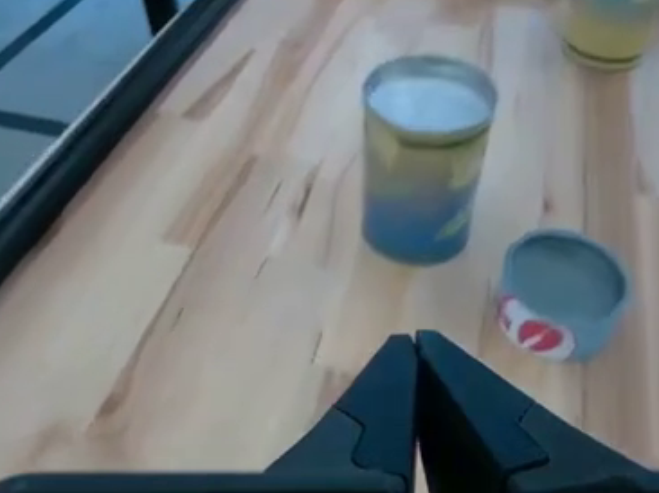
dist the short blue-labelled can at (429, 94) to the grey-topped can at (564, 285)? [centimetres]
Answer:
~12.1 cm
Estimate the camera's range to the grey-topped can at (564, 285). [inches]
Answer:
~12.1 in
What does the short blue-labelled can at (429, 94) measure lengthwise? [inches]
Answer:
~4.5 in
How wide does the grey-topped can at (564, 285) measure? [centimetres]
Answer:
~6.2 cm
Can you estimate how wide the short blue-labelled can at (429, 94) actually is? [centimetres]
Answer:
~6.0 cm
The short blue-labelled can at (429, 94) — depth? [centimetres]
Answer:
~29.1 cm
